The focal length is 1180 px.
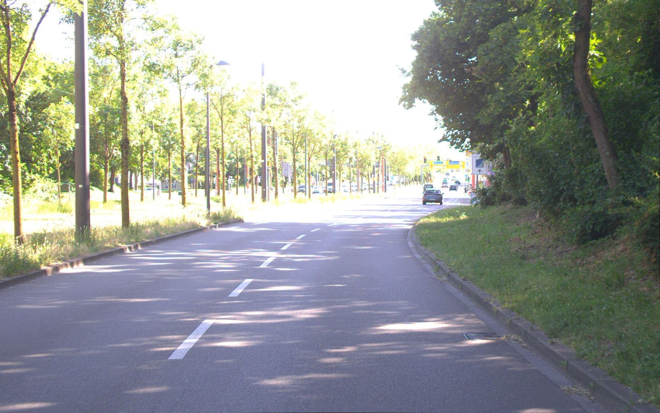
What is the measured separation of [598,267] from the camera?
16.4m

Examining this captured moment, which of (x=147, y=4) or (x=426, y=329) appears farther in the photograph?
(x=147, y=4)

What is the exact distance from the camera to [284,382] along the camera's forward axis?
9283mm

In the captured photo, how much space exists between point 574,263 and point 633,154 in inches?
95.9

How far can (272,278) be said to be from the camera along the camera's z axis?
19.5 metres

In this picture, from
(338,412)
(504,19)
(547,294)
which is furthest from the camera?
(504,19)

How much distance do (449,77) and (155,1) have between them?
15.3m

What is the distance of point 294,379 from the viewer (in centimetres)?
949

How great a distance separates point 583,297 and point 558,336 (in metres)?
2.03

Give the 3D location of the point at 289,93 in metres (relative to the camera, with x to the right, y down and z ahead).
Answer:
(-2.30, -6.44, 70.27)

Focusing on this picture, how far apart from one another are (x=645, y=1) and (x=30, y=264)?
14.2 m

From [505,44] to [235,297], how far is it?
1979cm

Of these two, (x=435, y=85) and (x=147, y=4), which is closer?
(x=147, y=4)

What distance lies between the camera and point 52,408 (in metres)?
8.10

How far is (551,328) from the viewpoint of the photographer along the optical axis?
11.6 m

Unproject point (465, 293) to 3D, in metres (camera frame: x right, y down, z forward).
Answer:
(2.04, 1.34, 17.45)

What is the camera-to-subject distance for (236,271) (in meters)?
21.1

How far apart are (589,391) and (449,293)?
27.9 ft

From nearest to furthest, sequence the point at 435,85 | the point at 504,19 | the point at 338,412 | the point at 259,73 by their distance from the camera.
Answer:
the point at 338,412 < the point at 504,19 < the point at 435,85 < the point at 259,73

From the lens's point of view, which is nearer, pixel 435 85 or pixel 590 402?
pixel 590 402

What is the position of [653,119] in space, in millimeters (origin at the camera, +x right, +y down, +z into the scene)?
(5831, -1474, 21073)

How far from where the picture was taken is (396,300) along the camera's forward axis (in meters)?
16.1

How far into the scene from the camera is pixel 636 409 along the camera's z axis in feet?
25.0
